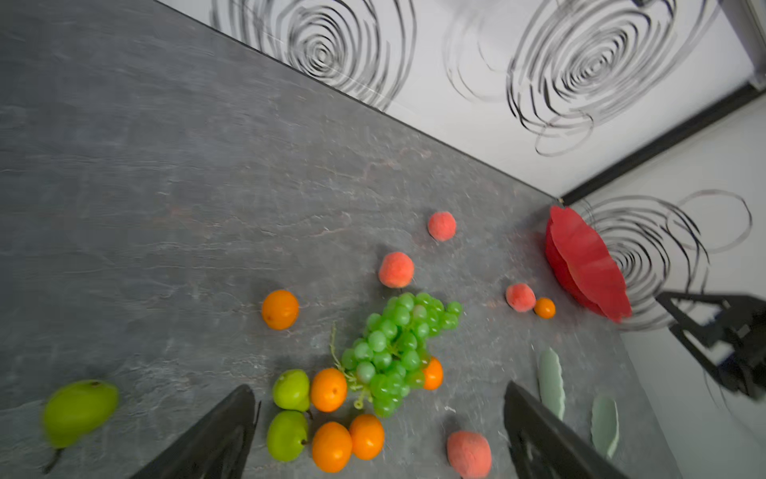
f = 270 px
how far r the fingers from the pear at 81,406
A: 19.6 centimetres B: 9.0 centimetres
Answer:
A: 19.6 centimetres
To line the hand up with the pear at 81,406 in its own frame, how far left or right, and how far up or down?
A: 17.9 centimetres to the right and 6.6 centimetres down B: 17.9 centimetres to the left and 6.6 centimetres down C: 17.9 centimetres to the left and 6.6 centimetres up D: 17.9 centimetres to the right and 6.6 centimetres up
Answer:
B: 17.9 centimetres to the left and 6.6 centimetres down
